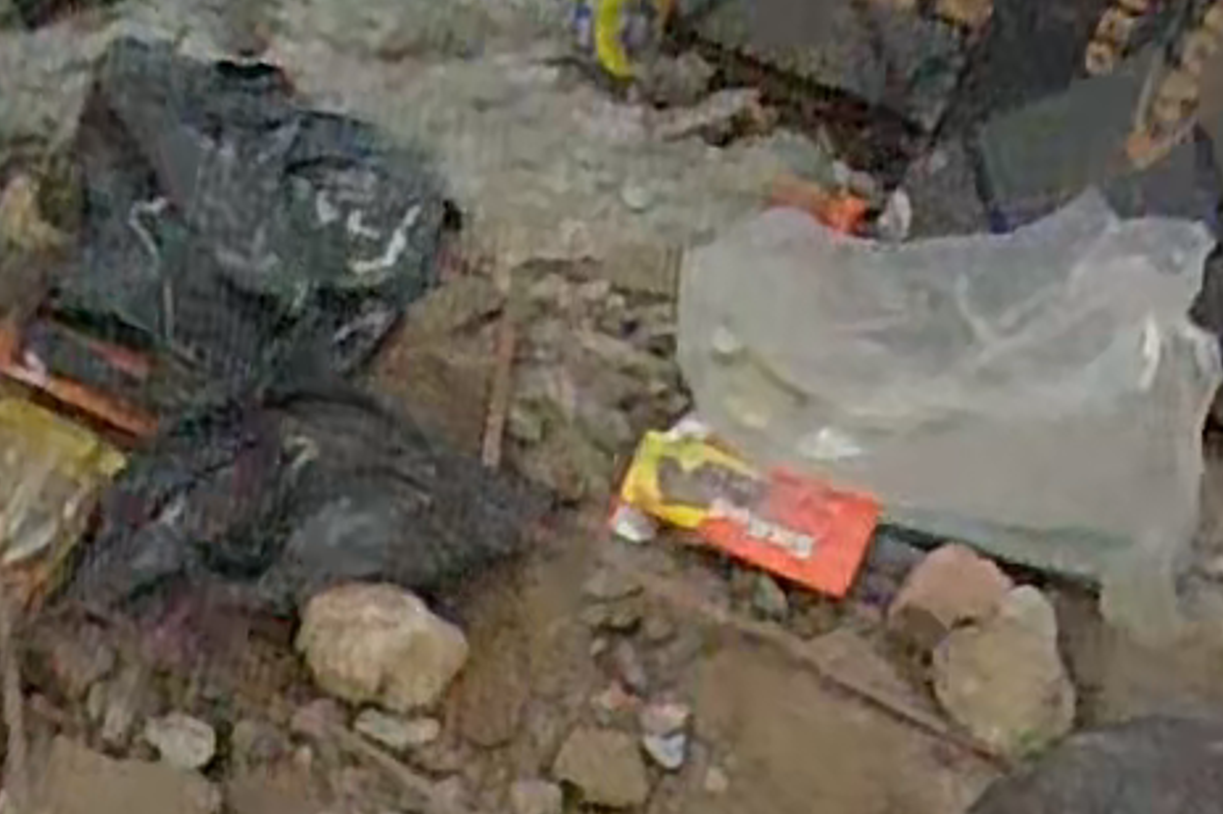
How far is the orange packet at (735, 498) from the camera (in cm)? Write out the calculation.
Edge pixels: (630, 457), (866, 558)
Real size ≈ 13.4 cm
Apparent size = sqrt((866 - 630)^2 + (558 - 457)^2) = 257 px
Focal length ≈ 1700 px
Depth = focal length * real size / apparent size = 1700 * 13.4 / 257 = 88.6 cm
